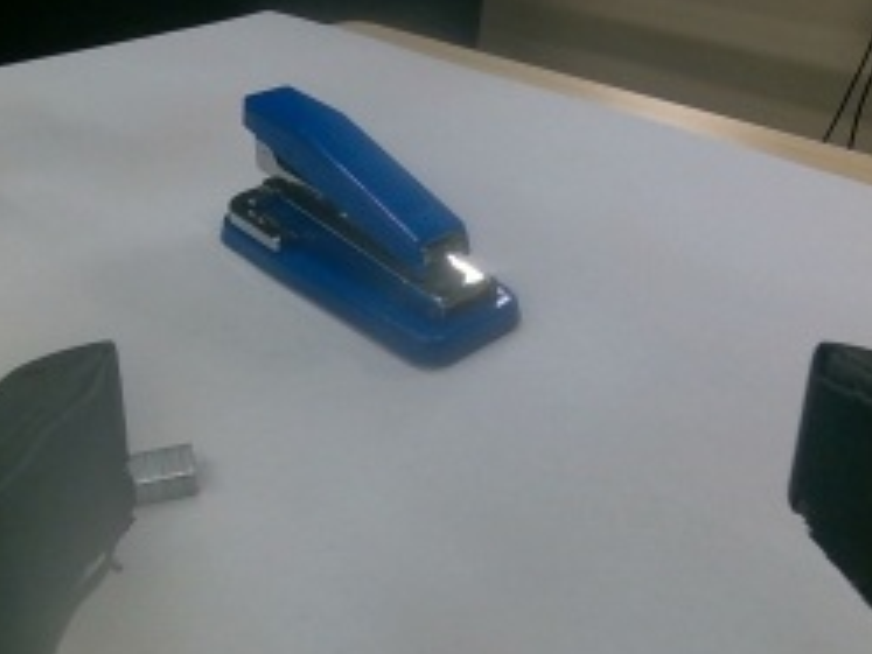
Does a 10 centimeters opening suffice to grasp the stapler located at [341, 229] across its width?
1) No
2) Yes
2
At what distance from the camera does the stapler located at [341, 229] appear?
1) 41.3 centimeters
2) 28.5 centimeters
2
